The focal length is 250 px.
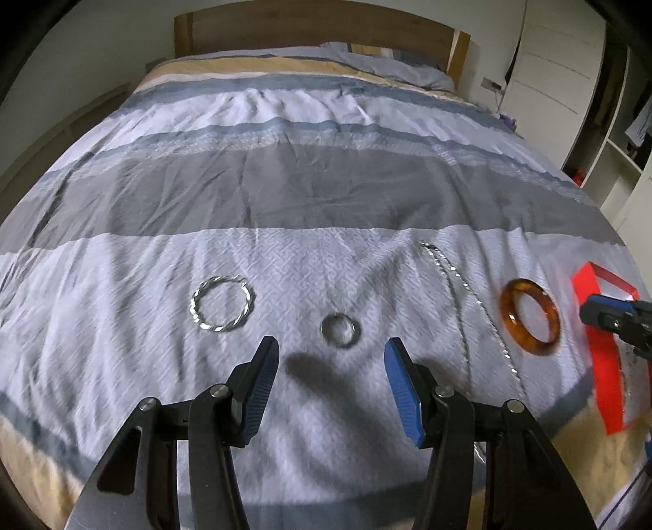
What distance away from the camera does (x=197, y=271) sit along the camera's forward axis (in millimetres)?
156

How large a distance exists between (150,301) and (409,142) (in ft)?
1.282

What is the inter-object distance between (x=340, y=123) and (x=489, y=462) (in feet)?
1.426

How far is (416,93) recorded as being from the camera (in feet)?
2.509

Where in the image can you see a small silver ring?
(340, 329)

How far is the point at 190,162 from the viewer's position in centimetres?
24.5

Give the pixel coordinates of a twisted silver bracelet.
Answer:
(222, 304)

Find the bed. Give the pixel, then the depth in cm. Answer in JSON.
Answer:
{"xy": [309, 183], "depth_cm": 22.7}

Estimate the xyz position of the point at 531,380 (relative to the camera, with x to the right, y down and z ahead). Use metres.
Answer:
(0.148, 0.076, 0.130)

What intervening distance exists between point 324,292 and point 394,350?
2.50 inches

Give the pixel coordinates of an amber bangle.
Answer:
(529,321)

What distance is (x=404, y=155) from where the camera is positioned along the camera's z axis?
11.84 inches

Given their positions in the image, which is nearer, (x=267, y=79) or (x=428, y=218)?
(x=428, y=218)

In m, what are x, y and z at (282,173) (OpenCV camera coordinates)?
(-0.049, -0.106, 0.235)

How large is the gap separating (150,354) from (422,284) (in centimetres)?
18.5

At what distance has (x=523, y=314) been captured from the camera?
0.551 feet

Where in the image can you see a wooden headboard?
[318, 29]

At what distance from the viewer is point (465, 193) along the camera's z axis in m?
0.265

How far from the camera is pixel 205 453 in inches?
1.80

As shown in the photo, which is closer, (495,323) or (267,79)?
(495,323)

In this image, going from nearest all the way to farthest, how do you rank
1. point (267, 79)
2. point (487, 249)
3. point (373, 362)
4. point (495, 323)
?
point (373, 362)
point (495, 323)
point (487, 249)
point (267, 79)

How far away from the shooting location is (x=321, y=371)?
5.06 inches

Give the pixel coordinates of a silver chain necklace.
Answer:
(479,303)
